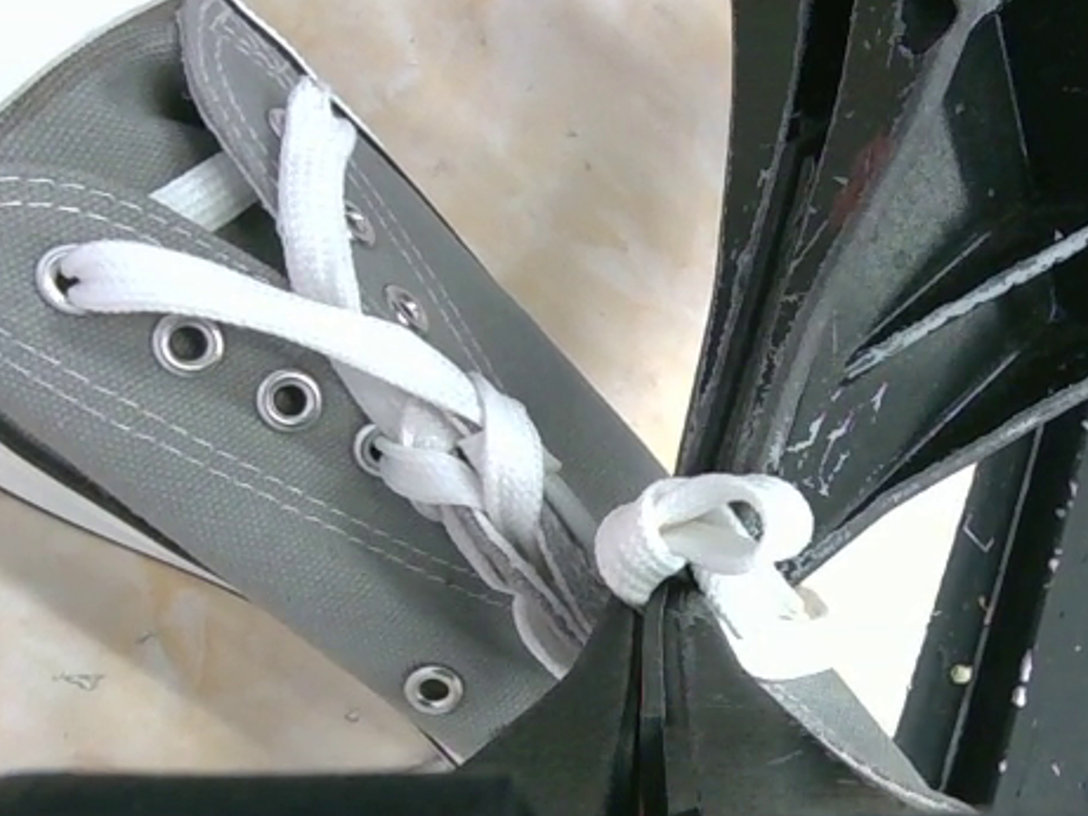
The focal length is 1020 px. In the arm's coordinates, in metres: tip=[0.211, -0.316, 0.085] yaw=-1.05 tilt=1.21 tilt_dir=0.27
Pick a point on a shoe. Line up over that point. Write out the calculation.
Shoe: pixel (22, 182)
Spot straight below the gripper: (661, 611)
Gap right in the image: about -0.087 m
Gap up in the image: about 0.052 m
Image right, in the arm's axes = (cos(yaw), sin(yaw)) = (cos(-1.05), sin(-1.05)) = (0.498, -0.867)
Image up, in the arm's axes = (-sin(yaw), cos(yaw)) = (0.867, 0.498)
Move = gap right * image right + gap up * image up = -0.087 * (0.498, -0.867) + 0.052 * (0.867, 0.498) = (0.002, 0.101) m
New position = tip + move = (0.211, -0.316) + (0.002, 0.101) = (0.213, -0.215) m
Distance to move = sqrt(0.002^2 + 0.101^2) = 0.101 m
Lined up before moving (within 0.02 m)? 0.101 >= 0.02, so no
